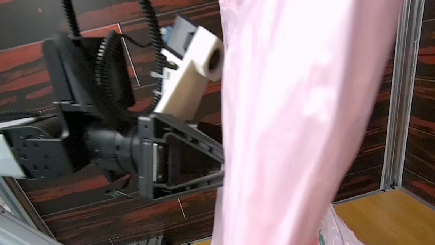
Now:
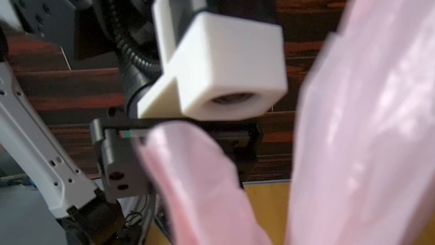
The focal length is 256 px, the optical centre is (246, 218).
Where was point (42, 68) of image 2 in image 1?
hidden
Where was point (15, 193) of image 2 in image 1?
out of view
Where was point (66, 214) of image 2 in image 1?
out of view
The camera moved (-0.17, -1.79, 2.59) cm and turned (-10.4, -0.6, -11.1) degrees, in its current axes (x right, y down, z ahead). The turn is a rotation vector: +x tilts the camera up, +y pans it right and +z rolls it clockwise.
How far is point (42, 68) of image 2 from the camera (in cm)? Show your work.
Match in image 1: hidden, so can't triangulate
Depth by eye ≈ 56.9 cm
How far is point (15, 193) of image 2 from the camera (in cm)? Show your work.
Match in image 1: out of view, so can't triangulate
Depth by eye ≈ 68.8 cm
